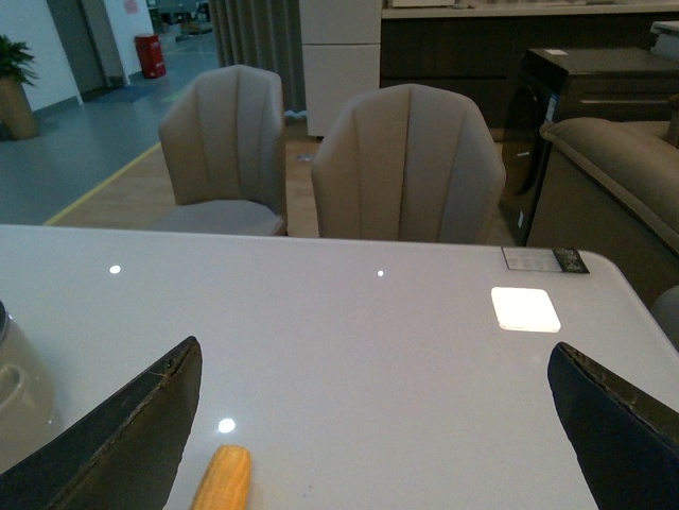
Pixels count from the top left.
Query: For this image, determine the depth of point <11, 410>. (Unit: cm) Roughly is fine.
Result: 39 centimetres
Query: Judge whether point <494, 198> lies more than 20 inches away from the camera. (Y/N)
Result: Y
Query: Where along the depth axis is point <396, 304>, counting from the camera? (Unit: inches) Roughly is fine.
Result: 26 inches
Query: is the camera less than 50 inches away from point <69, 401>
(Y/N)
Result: Y
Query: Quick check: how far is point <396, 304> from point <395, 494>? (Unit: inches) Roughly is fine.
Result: 12 inches
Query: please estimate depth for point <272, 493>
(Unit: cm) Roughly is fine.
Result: 41 centimetres
